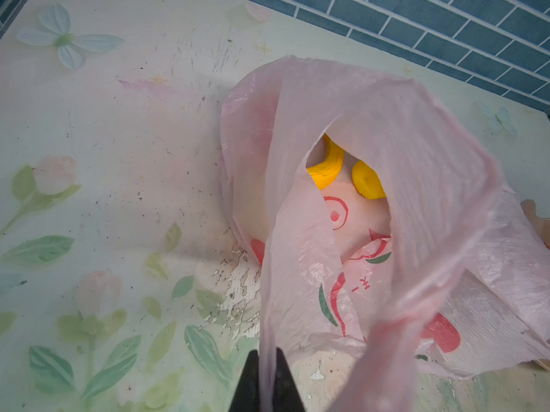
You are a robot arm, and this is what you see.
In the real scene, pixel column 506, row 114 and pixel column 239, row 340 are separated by 0.782 metres, point to point.
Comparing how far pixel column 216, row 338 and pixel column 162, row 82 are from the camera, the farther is pixel column 162, row 82.
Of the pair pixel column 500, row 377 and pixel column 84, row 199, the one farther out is pixel column 500, row 377.
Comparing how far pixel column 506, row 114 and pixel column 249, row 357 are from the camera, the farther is pixel column 506, row 114.
